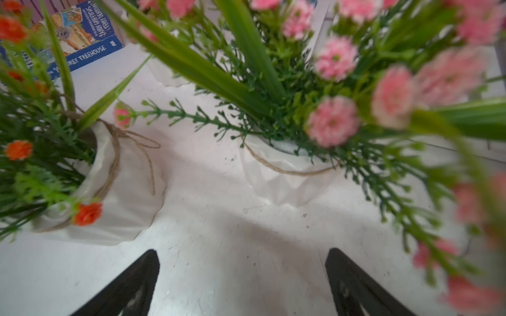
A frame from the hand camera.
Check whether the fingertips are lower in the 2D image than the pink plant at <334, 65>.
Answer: Yes.
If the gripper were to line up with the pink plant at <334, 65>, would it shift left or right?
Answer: The answer is right.
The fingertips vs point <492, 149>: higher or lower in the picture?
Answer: The fingertips are lower in the picture.
